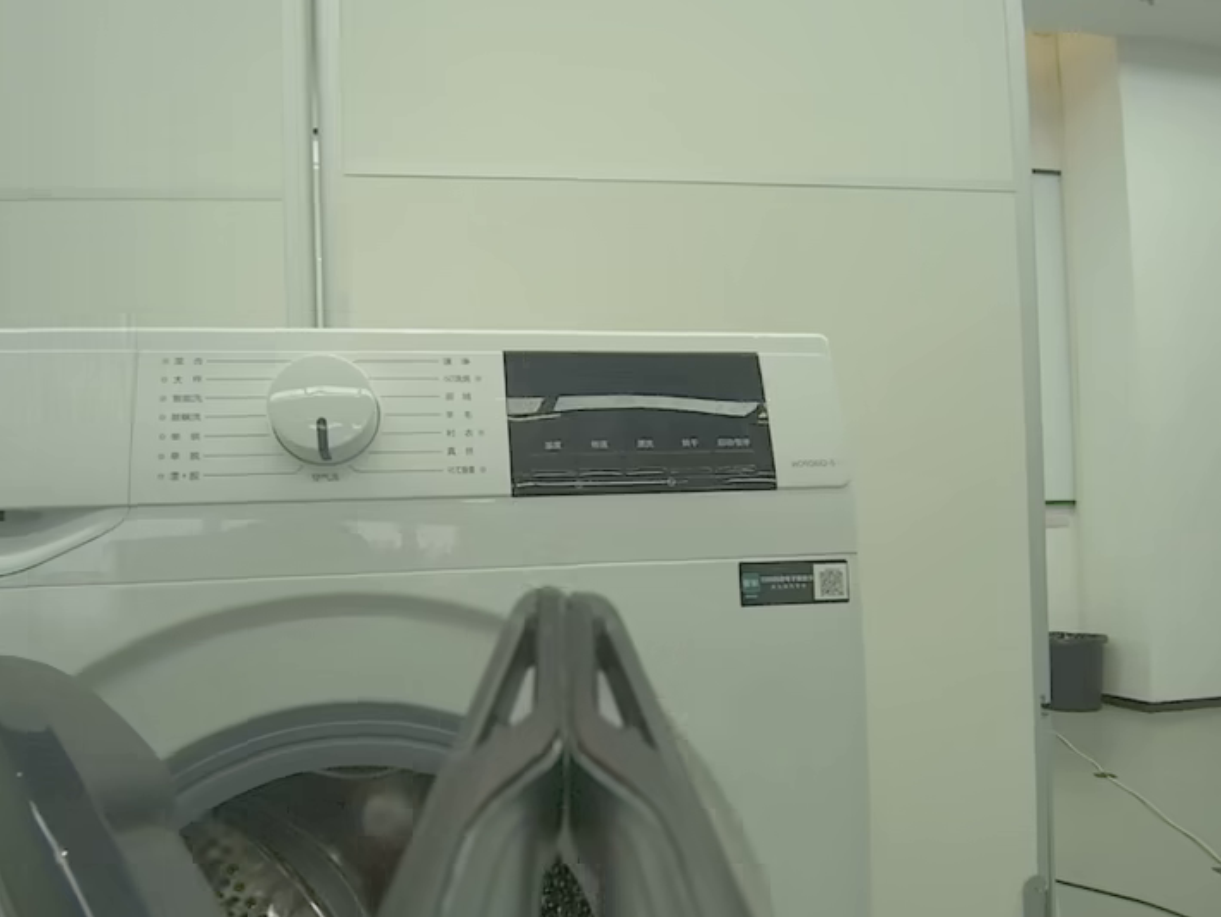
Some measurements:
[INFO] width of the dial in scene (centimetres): 5.0
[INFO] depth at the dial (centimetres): 38.9
